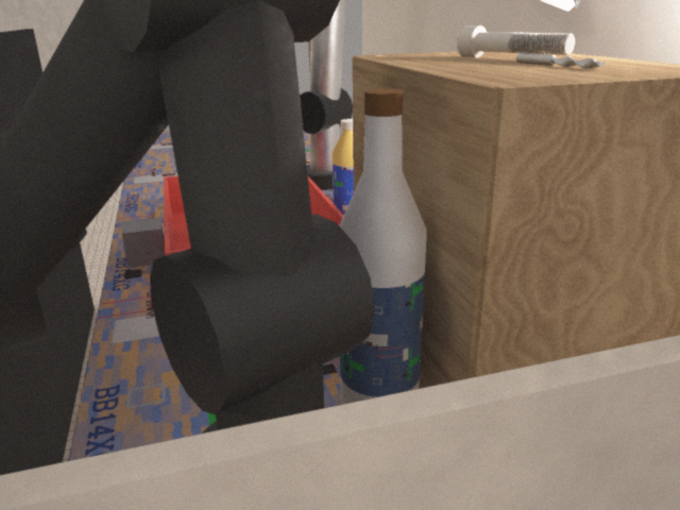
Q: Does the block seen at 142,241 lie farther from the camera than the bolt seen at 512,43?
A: yes
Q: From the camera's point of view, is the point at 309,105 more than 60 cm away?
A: yes
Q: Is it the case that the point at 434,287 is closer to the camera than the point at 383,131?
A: no
